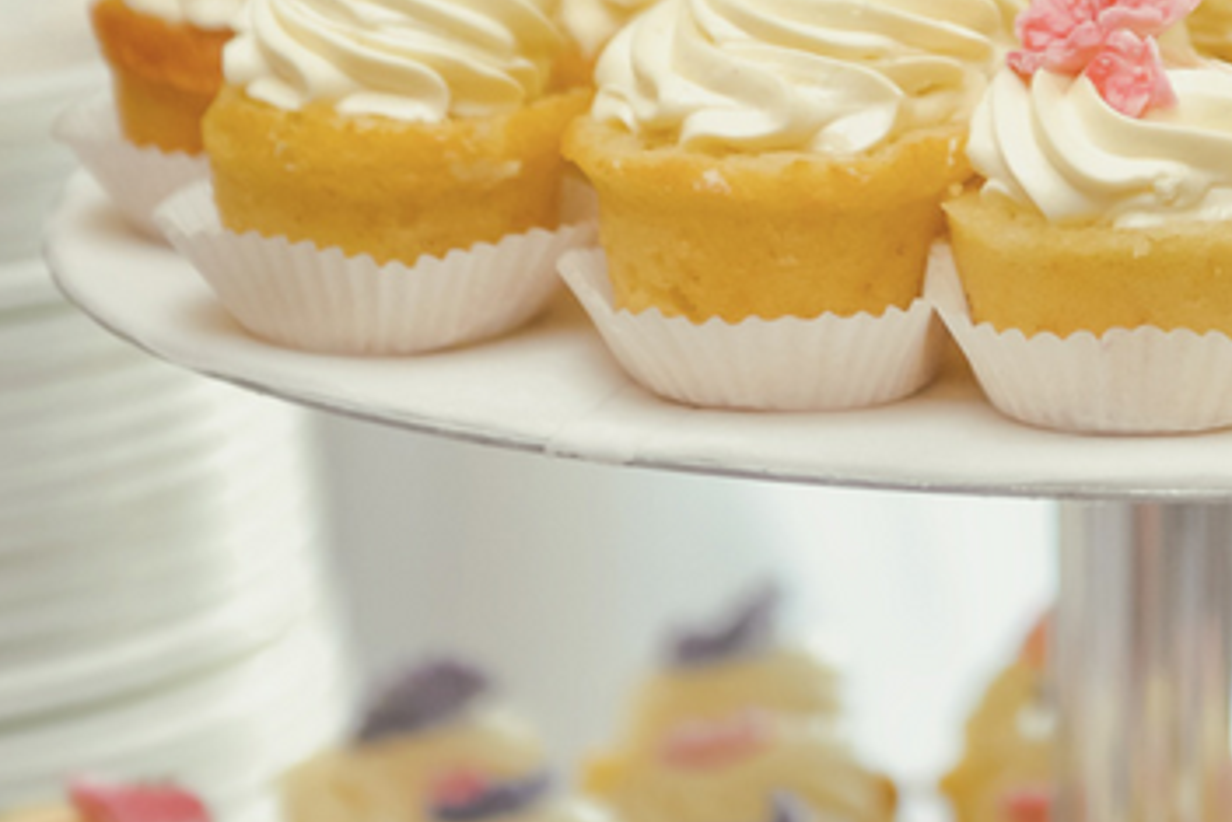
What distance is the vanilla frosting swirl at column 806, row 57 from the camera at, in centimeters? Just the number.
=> 80.5
